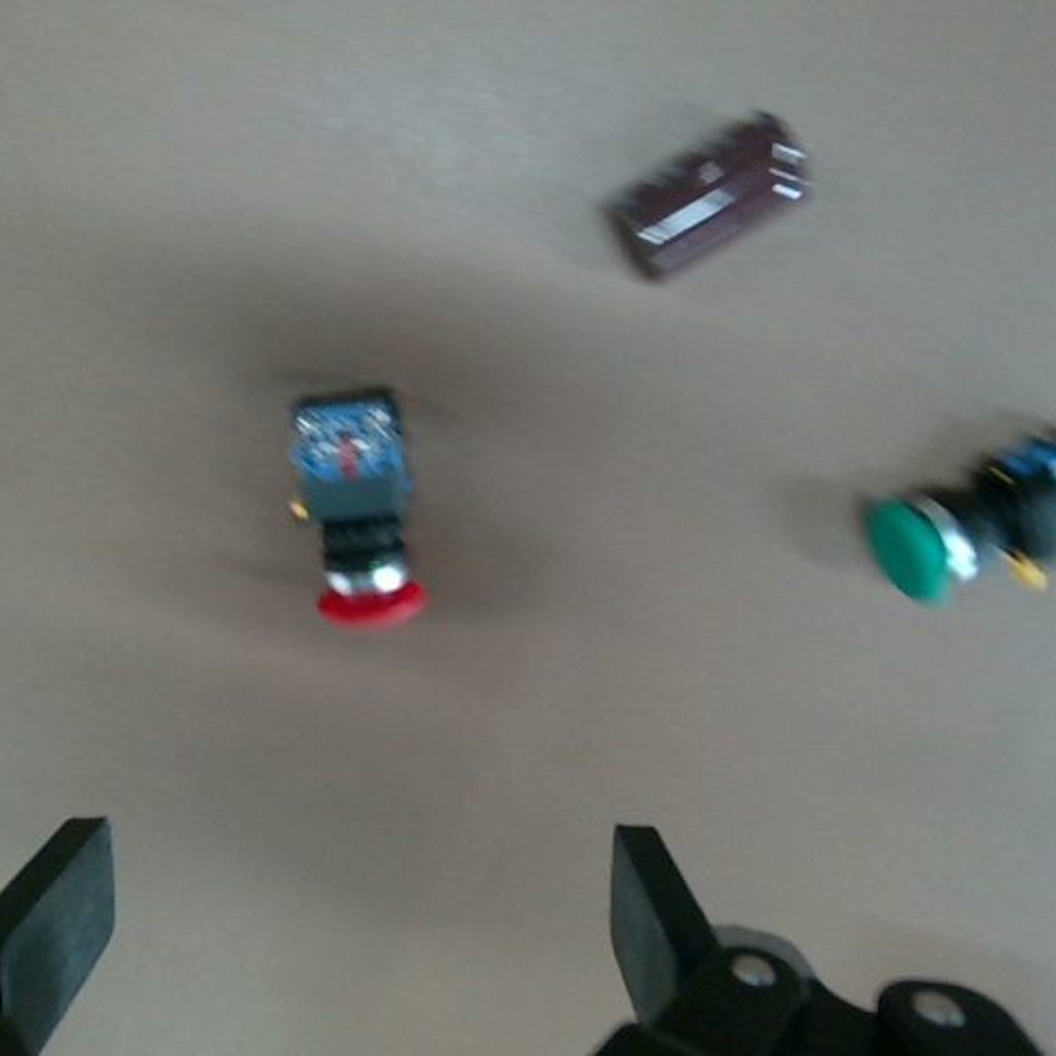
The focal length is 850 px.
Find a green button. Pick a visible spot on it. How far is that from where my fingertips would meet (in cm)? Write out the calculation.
Where the fingertips would meet: at (369, 841), depth ≈ 16.4 cm
Green button: at (971, 529), depth ≈ 28.4 cm
Ahead = object depth - fingertip depth = 28.4 - 16.4 = 12.0 cm
Right of the fingertips ≈ 19.4 cm
Down from the fingertips ≈ -6.1 cm
Straight-line distance = √(ahead² + right² + down²) = √(12.0² + 19.4² + (-6.1)²) = 23.6 cm
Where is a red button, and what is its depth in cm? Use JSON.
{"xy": [353, 509], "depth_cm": 28.3}
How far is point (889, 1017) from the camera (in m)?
0.096
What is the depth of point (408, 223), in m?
0.278
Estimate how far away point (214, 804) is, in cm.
36.2
